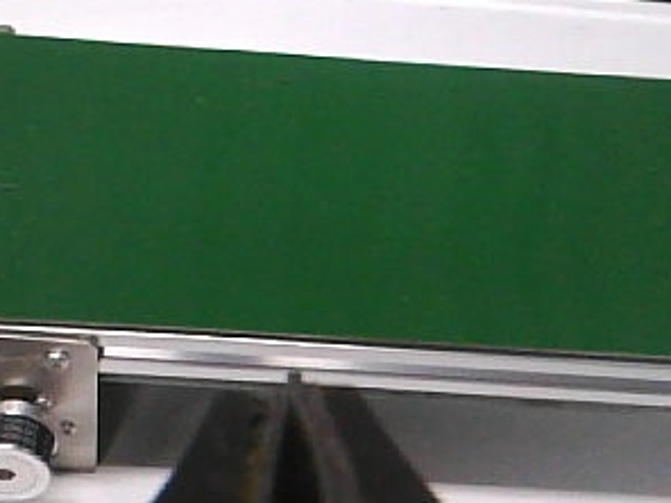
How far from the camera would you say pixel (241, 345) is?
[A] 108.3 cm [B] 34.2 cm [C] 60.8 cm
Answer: [B]
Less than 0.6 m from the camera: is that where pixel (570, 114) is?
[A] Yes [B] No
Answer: [A]
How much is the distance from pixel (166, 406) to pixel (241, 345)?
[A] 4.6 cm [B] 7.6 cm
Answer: [B]
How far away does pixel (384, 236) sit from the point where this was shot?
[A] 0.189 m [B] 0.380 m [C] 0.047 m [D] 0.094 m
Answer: [B]
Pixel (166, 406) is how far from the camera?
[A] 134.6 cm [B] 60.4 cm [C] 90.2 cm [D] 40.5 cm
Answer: [D]
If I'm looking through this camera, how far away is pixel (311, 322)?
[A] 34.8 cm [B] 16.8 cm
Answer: [A]
